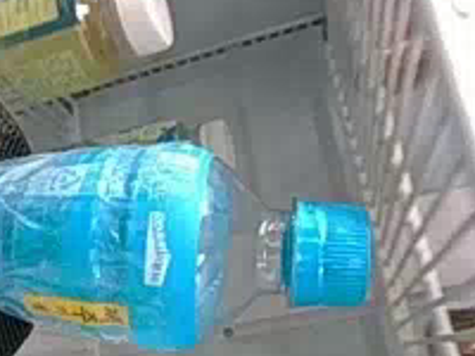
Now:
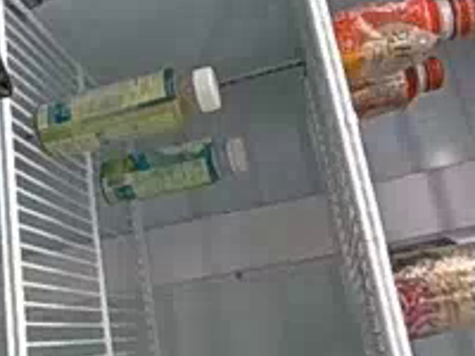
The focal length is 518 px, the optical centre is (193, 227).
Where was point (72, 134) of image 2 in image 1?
out of view
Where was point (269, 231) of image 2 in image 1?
hidden
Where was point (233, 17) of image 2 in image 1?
out of view
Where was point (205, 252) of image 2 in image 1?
hidden
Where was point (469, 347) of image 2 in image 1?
out of view
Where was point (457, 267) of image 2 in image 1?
out of view
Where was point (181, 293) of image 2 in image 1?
out of view
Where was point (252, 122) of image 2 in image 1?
[249, 108]
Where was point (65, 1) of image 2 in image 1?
out of view
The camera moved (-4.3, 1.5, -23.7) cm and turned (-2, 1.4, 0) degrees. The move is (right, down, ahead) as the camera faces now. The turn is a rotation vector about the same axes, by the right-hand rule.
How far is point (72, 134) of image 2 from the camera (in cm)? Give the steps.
Same point in image 1: out of view, so can't triangulate
Depth by eye ≈ 49.6 cm
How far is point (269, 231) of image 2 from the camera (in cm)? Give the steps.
Same point in image 1: hidden, so can't triangulate
Depth by eye ≈ 72.5 cm
